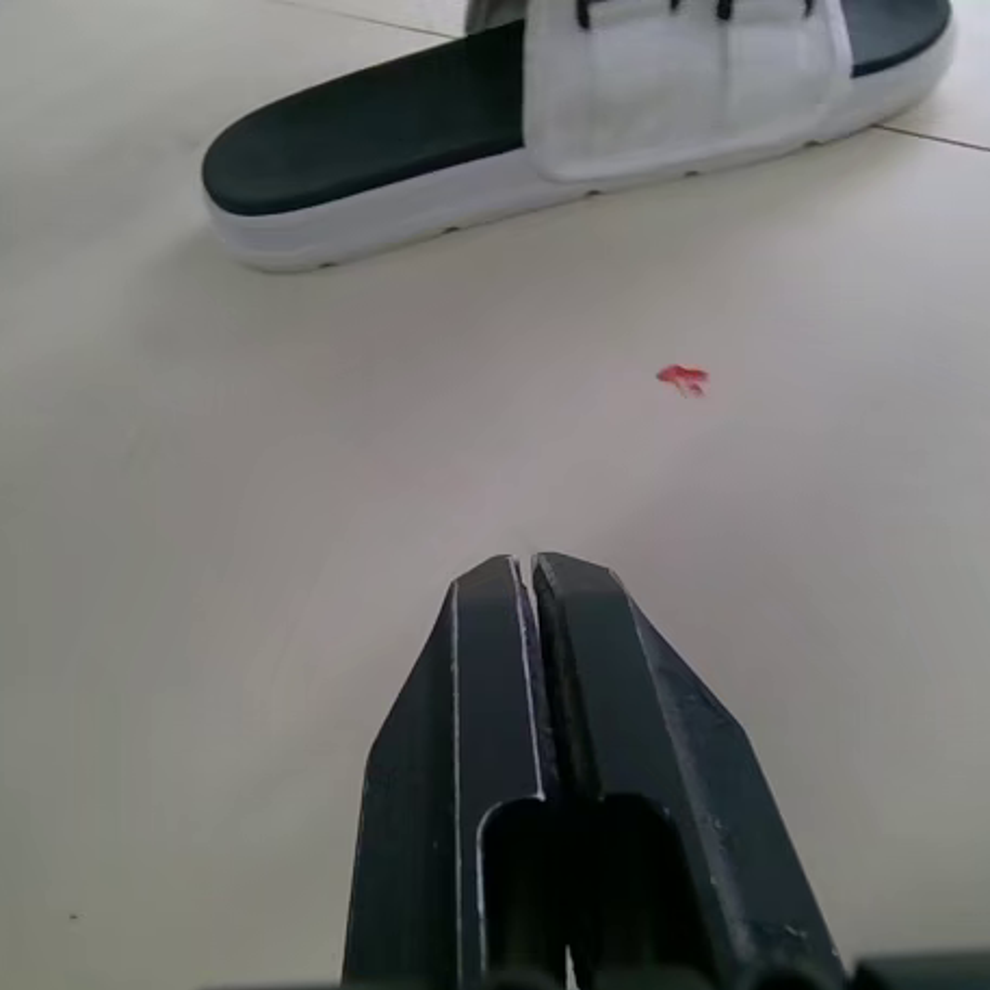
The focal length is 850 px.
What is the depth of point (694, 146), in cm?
25.8
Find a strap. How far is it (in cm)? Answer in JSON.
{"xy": [637, 85], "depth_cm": 24.2}
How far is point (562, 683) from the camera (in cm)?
7.1
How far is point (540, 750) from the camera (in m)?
0.065
